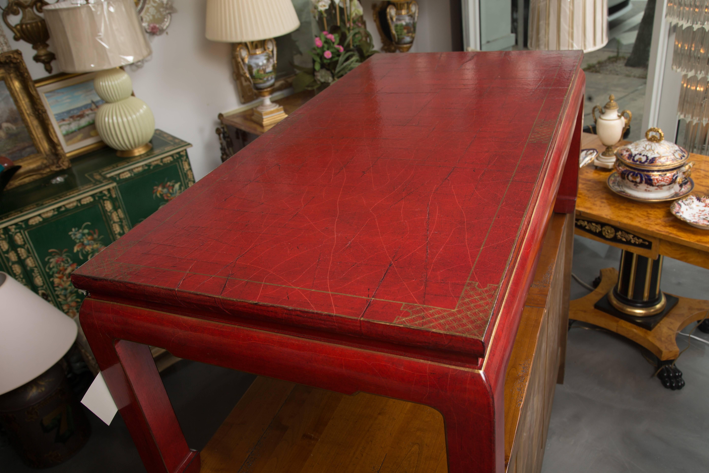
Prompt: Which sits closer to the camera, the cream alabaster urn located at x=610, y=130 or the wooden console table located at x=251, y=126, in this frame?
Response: cream alabaster urn

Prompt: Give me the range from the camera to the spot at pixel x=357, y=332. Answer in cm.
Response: 88.2

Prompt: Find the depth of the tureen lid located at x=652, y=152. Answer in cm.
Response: 194.0

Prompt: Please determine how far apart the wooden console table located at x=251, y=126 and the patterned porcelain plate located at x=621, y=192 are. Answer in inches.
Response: 52.0

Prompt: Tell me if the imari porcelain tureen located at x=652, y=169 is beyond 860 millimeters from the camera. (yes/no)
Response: Yes.

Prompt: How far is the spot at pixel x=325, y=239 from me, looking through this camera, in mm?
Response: 975

